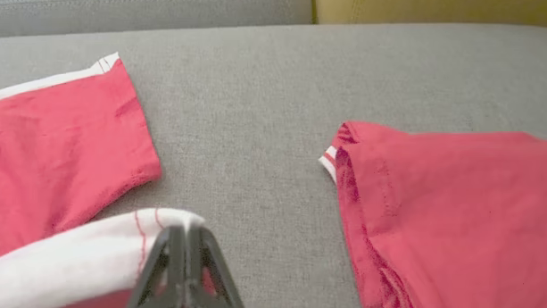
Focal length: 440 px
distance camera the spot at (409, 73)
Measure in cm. That's 37.3 centimetres.
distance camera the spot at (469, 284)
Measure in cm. That's 20.3 centimetres.
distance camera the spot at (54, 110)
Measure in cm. That's 29.9 centimetres.
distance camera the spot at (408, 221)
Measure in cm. That's 23.1 centimetres.
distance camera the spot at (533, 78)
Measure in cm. That's 38.4 centimetres.
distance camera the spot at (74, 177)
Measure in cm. That's 25.6 centimetres.
